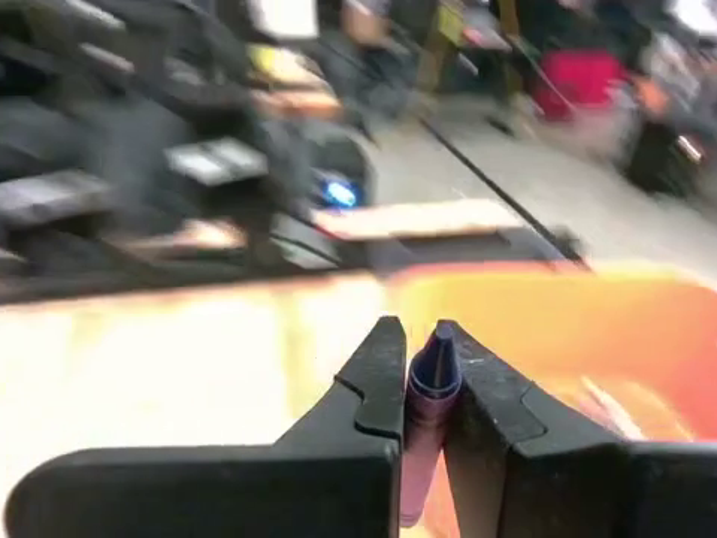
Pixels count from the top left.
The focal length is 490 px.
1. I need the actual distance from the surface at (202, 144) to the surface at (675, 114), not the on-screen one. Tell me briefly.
Measured in 3D, the distance from the surface at (202, 144) to the surface at (675, 114) is 3.51 m.
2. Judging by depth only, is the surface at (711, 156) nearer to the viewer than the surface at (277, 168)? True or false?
false
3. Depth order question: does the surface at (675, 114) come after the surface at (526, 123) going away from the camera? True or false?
false
